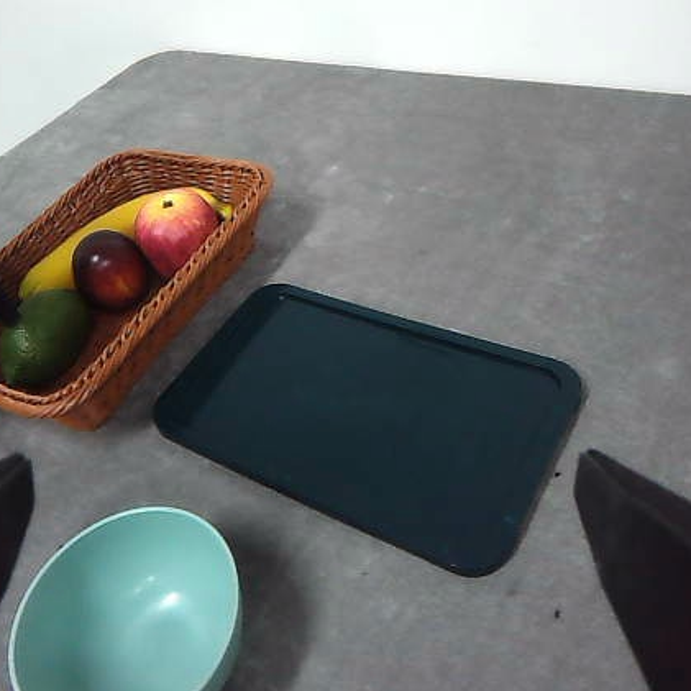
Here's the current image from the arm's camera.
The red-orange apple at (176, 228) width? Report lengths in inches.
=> 2.6in
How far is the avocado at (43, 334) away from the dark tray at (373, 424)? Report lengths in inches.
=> 10.2in
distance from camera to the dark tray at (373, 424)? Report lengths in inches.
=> 19.3in
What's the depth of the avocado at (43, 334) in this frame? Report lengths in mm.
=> 558mm
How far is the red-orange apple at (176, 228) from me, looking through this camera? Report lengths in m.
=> 0.590m
